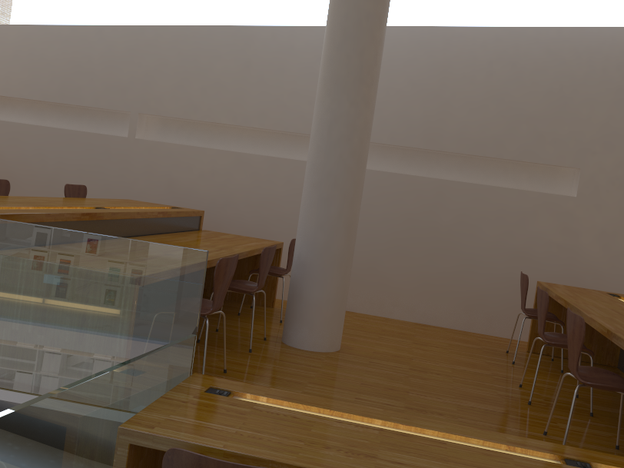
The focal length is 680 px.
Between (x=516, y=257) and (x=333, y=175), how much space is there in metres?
2.48

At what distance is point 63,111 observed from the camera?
7.27 meters

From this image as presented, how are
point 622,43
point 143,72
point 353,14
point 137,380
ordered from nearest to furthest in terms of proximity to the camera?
point 137,380
point 353,14
point 622,43
point 143,72

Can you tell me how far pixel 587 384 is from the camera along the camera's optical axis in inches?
128

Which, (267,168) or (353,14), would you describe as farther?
(267,168)

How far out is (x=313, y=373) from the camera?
4172mm

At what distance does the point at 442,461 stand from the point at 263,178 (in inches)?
181

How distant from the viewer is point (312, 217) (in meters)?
4.73

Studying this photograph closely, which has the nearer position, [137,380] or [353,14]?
[137,380]

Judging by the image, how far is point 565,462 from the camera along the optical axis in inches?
103

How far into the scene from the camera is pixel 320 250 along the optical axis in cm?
471

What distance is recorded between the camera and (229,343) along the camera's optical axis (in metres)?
4.62

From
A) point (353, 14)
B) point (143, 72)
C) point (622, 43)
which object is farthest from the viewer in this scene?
point (143, 72)

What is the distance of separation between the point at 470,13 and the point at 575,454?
4.79 meters

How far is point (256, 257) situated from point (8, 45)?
3612 millimetres

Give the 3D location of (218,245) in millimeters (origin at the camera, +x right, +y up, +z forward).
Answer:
(-694, -85, 5054)

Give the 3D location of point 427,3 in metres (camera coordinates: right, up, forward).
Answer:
(1.11, 2.21, 6.49)

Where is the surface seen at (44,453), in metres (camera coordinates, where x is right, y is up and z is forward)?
(-0.79, -0.65, 2.02)

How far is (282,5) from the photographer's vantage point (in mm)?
6733

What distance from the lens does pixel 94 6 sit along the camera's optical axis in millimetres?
7065

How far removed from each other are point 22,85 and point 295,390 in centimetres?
507

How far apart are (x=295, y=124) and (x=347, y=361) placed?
9.29 ft
